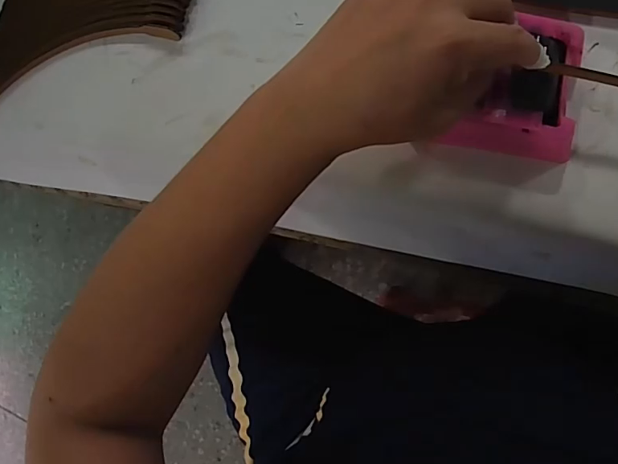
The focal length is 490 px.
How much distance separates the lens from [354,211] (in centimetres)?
38.5

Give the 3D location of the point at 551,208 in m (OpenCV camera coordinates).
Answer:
(0.162, -0.019, 0.303)

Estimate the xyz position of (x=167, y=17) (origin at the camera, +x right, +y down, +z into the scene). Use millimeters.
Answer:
(-132, -176, 378)

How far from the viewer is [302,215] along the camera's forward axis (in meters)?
0.42

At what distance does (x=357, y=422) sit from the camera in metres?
0.47

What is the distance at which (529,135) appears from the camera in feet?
0.93

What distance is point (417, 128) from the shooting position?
24.5 centimetres

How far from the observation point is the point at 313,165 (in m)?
0.26

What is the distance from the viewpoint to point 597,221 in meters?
0.29

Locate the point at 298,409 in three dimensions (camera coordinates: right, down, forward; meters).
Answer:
(-0.018, 0.179, 0.490)

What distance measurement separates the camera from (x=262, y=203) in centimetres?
26.6

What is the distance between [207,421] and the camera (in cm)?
114.3
